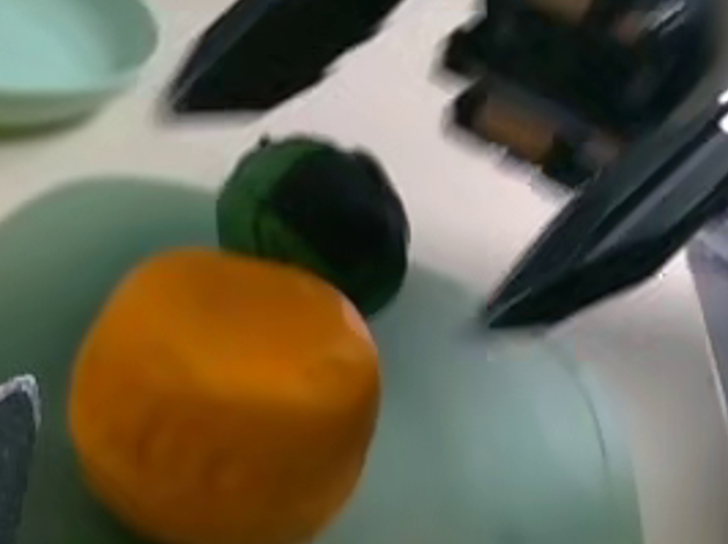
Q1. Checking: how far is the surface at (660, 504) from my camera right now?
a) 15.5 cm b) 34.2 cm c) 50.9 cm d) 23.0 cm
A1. b)

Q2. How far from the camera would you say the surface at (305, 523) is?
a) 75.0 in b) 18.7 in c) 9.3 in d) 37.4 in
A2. c)

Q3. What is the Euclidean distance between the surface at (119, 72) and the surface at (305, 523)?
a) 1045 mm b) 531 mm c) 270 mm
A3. c)

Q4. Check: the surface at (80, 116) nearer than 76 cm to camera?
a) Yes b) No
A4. a)

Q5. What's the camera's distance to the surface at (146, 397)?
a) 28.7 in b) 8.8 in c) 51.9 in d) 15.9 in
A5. b)

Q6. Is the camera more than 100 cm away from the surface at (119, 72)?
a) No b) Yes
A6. a)

